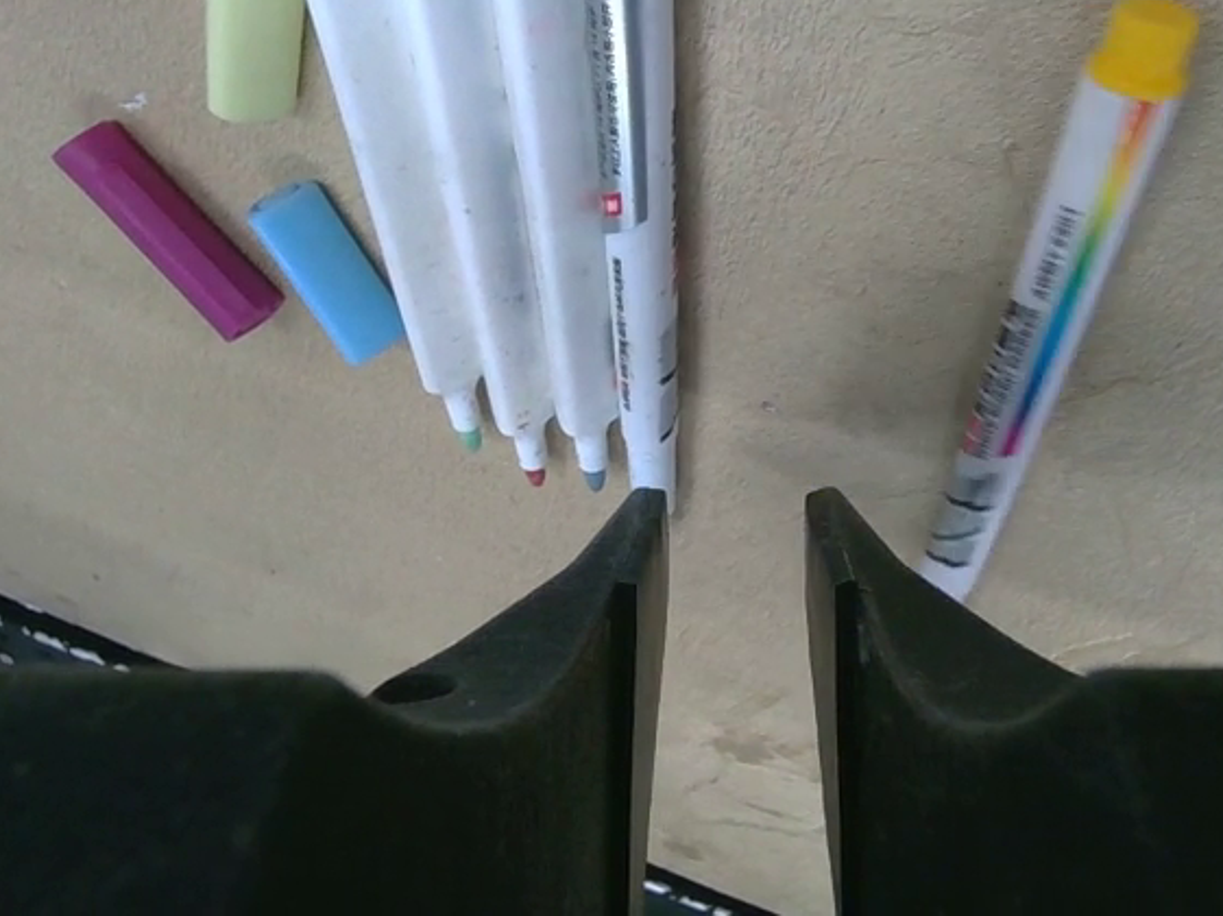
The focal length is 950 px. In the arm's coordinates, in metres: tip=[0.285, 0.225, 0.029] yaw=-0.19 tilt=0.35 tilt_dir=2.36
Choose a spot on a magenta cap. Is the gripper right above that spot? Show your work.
Magenta cap: at (107, 164)
Going straight down, the gripper lands at: (767, 431)
Gap right in the picture ≈ -0.111 m
Gap up in the picture ≈ 0.040 m
Picture right, in the arm's axes = (cos(yaw), sin(yaw)) = (cos(-0.19), sin(-0.19)) = (0.982, -0.189)
Picture up, in the arm's axes = (-sin(yaw), cos(yaw)) = (0.189, 0.982)
Move = gap right * picture right + gap up * picture up = -0.111 * (0.982, -0.189) + 0.040 * (0.189, 0.982) = (-0.101, 0.060) m
New position = tip + move = (0.285, 0.225) + (-0.101, 0.060) = (0.184, 0.285) m
Distance to move = sqrt((-0.101)^2 + 0.060^2) = 0.117 m
Lined up (within 0.02 m)? 0.117 >= 0.02, so no
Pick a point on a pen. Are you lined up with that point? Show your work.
Pen: at (1130, 92)
Going straight down, the gripper lands at: (767, 431)
Gap right in the picture ≈ 0.043 m
Gap up in the picture ≈ 0.068 m
Picture right, in the arm's axes = (cos(yaw), sin(yaw)) = (cos(-0.19), sin(-0.19)) = (0.982, -0.189)
Picture up, in the arm's axes = (-sin(yaw), cos(yaw)) = (0.189, 0.982)
Move = gap right * picture right + gap up * picture up = 0.043 * (0.982, -0.189) + 0.068 * (0.189, 0.982) = (0.055, 0.059) m
New position = tip + move = (0.285, 0.225) + (0.055, 0.059) = (0.340, 0.284) m
Distance to move = sqrt(0.055^2 + 0.059^2) = 0.081 m
Lined up (within 0.02 m)? 0.081 >= 0.02, so no
